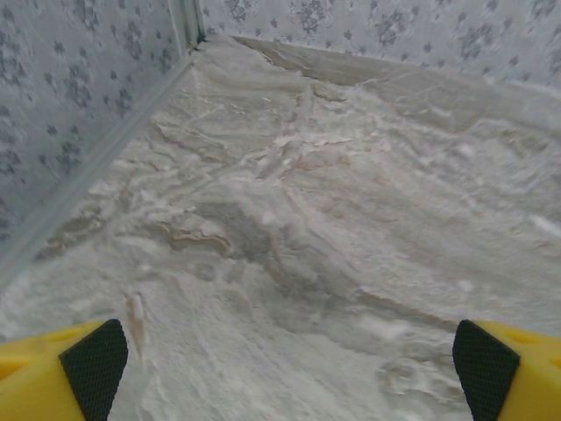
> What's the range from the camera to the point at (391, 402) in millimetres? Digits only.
230
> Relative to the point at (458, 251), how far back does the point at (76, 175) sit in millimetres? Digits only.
51
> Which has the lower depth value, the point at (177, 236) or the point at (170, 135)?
point at (177, 236)
